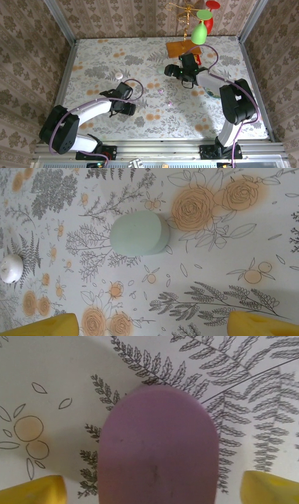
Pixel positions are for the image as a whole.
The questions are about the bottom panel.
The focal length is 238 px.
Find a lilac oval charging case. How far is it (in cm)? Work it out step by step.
Location: (157, 468)
Edges: (97, 464), (218, 464)
Size in the image = 218 − 97 = 121 px
Real size ≈ 4.0 cm
Depth = focal length × real size / size in the image = 238 × 4.0 / 121 = 7.9 cm
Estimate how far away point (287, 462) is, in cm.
10.3
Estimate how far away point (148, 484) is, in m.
0.076
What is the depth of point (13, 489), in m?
0.076
